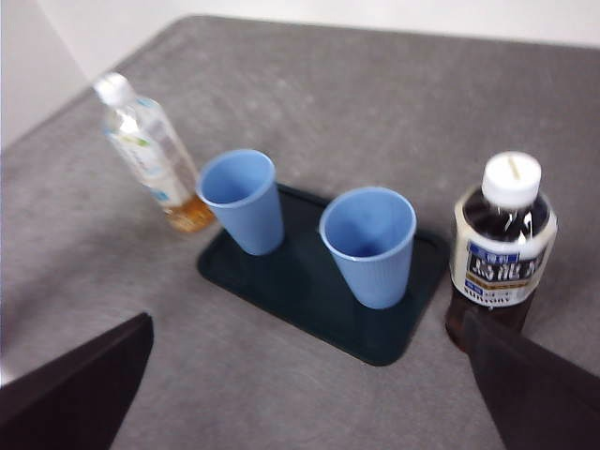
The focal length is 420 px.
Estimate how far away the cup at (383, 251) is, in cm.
41.3
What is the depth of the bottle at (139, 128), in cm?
47.6
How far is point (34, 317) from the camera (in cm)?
51.7
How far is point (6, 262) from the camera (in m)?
0.587
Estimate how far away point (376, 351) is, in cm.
40.3
